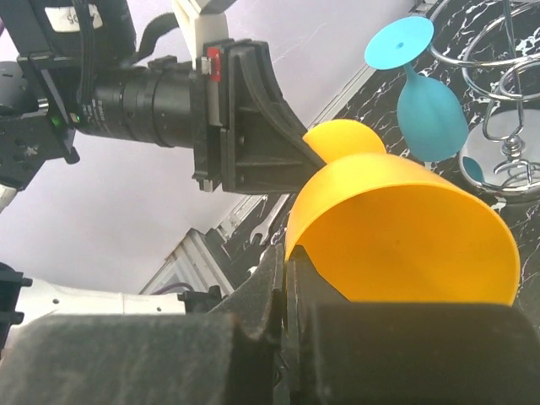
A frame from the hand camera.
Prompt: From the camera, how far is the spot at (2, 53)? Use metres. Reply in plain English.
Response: In this image, the depth of the spot at (2, 53) is roughly 0.543 m.

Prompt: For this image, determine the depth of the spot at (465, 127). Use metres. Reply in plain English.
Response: From the viewpoint of this photo, the spot at (465, 127) is 0.456 m away.

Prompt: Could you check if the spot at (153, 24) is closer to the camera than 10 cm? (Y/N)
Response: N

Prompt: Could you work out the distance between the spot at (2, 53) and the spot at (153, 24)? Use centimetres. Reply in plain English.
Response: The distance separating the spot at (2, 53) and the spot at (153, 24) is roughly 41.0 cm.

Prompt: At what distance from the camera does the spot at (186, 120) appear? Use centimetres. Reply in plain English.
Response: The depth of the spot at (186, 120) is 25.4 cm.

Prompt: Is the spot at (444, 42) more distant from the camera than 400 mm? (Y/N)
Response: Y

